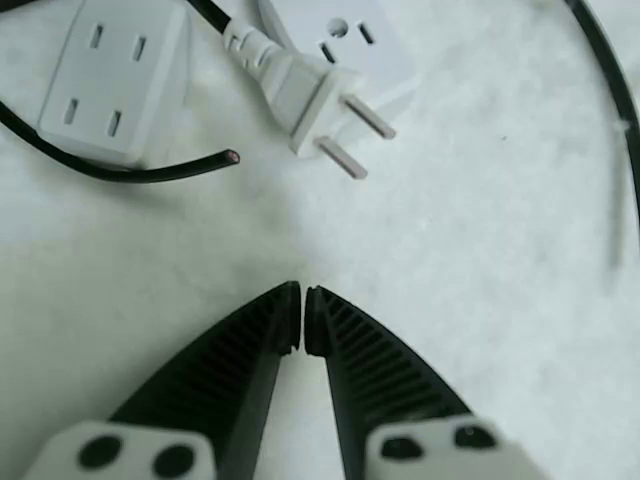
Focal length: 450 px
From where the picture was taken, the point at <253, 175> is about 0.135 meters away.
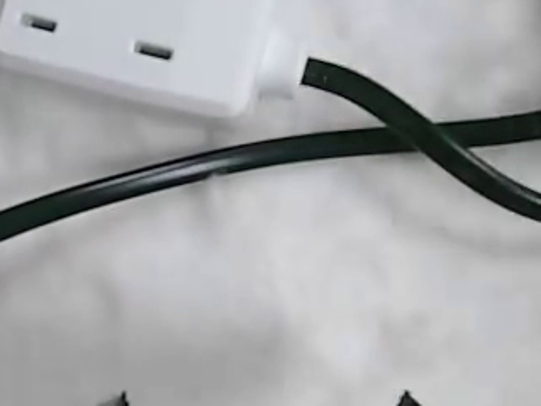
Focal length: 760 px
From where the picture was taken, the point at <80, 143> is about 0.155 meters away.
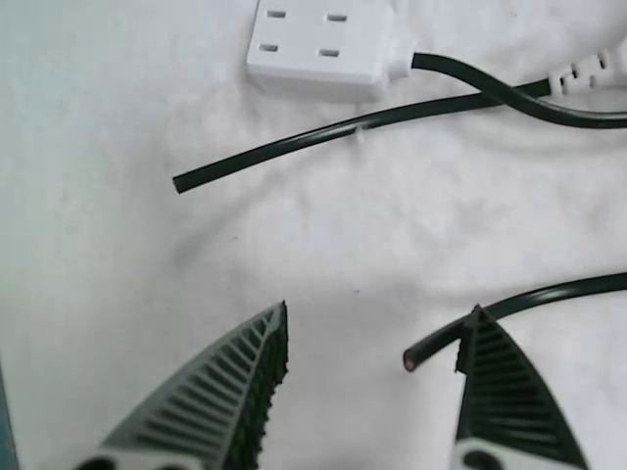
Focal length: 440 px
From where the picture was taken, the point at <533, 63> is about 0.142 meters away.
